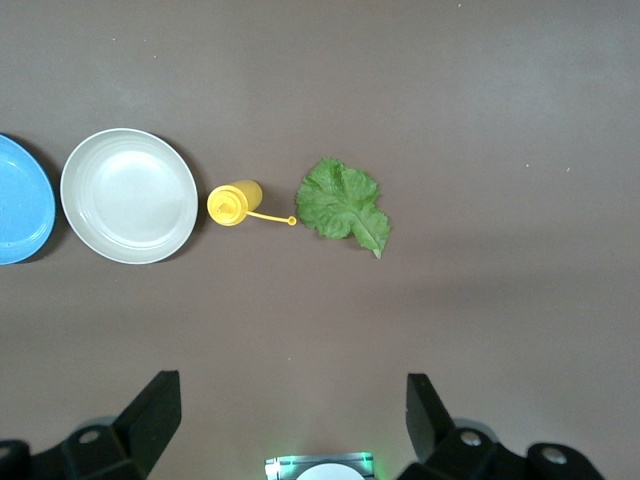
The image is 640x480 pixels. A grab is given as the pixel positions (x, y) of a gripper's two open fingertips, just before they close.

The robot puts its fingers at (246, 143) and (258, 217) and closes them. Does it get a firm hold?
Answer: No

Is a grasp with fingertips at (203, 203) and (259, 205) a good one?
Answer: Yes

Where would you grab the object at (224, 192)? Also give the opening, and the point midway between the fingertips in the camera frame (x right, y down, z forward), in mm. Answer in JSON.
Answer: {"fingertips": [[215, 179], [247, 226]], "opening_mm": 67, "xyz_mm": [-110, -46, 467]}

